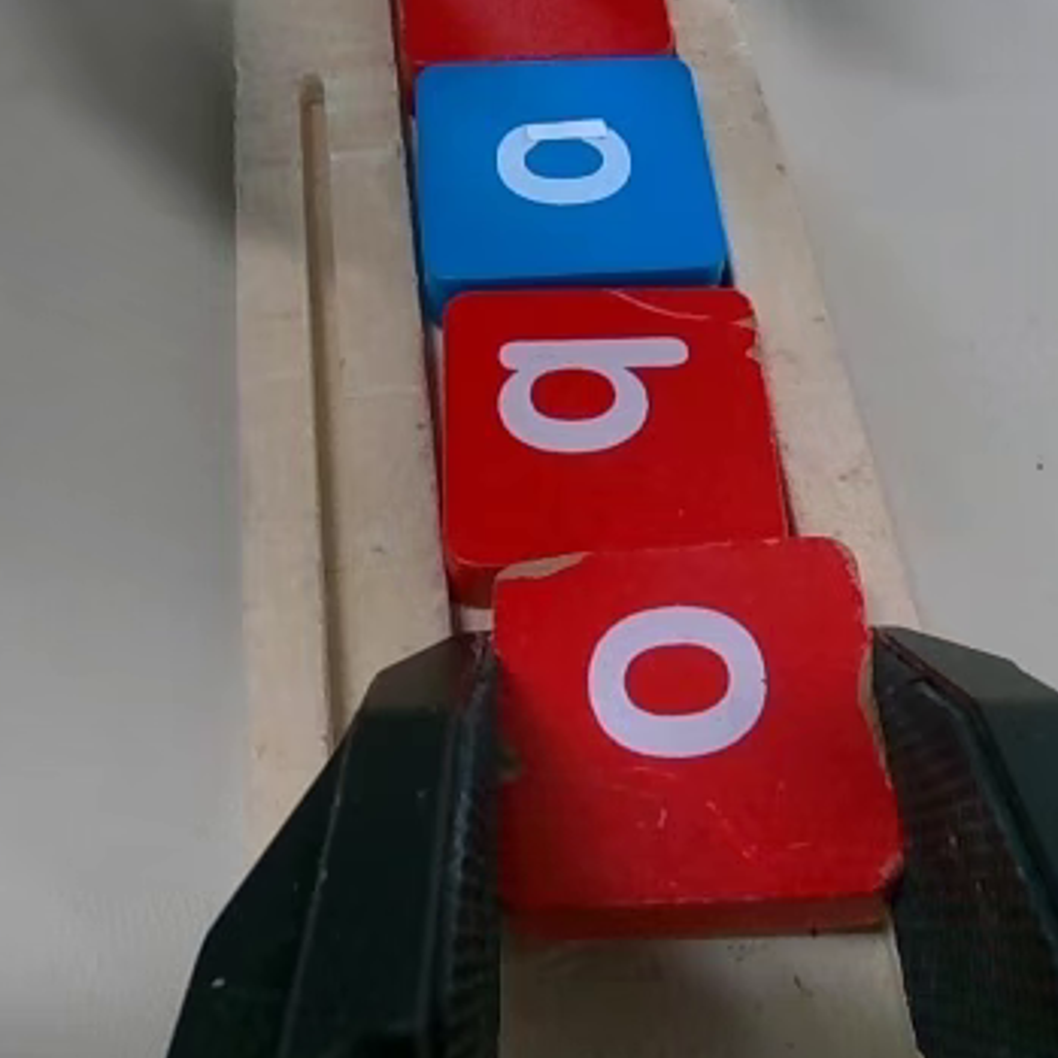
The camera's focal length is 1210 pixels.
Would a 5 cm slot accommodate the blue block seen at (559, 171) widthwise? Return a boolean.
true
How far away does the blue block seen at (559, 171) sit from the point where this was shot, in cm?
In this image, the depth of the blue block seen at (559, 171) is roughly 12.6 cm.
